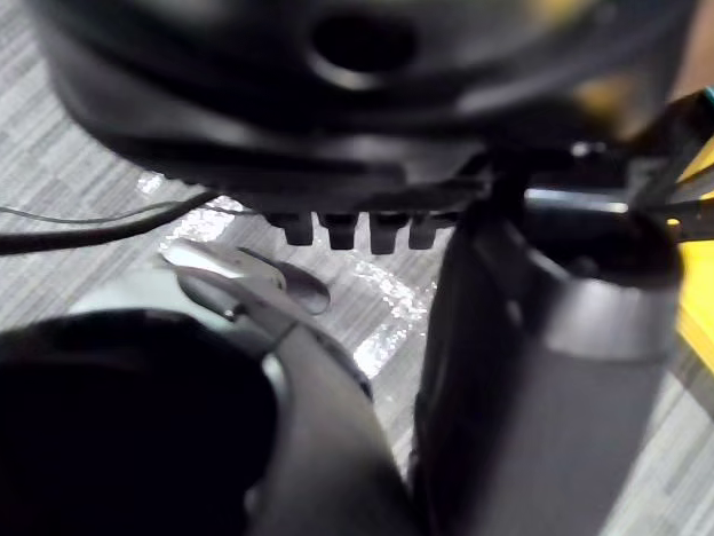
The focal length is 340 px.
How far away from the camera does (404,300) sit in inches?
24.91

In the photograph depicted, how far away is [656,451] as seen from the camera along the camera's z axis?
2.260ft

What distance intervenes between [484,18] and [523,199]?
0.076 ft

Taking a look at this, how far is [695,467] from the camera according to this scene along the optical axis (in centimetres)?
70.9

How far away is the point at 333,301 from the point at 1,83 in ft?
2.440

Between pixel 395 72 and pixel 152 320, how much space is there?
73 mm

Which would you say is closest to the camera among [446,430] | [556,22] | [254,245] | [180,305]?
[556,22]

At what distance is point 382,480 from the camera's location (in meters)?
0.067

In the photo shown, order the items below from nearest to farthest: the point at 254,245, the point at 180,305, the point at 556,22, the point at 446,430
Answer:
the point at 556,22 < the point at 446,430 < the point at 180,305 < the point at 254,245

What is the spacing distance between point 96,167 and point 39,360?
75.6 cm

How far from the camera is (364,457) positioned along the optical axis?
68 millimetres

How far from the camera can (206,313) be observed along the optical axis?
95 mm

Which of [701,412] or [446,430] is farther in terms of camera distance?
[701,412]

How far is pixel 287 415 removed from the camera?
6.6 centimetres

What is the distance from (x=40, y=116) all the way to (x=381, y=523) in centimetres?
89.7

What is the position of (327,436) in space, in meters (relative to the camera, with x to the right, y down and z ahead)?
(-0.006, 0.033, 0.066)

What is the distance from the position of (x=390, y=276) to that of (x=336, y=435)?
565mm

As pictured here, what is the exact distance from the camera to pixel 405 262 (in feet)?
2.069

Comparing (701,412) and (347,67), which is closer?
(347,67)

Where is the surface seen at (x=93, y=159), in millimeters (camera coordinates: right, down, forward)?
(-487, -199, 656)

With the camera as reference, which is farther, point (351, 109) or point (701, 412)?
point (701, 412)

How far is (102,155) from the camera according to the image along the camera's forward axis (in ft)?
2.158

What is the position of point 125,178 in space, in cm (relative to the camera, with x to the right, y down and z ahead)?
(-43.0, -16.6, 65.8)
